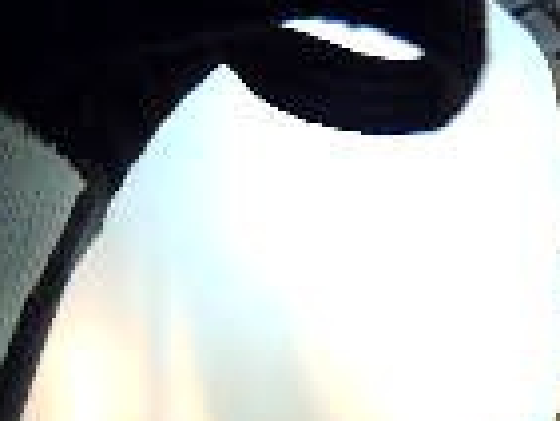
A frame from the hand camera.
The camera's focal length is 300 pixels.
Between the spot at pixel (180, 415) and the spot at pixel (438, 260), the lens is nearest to the spot at pixel (180, 415).
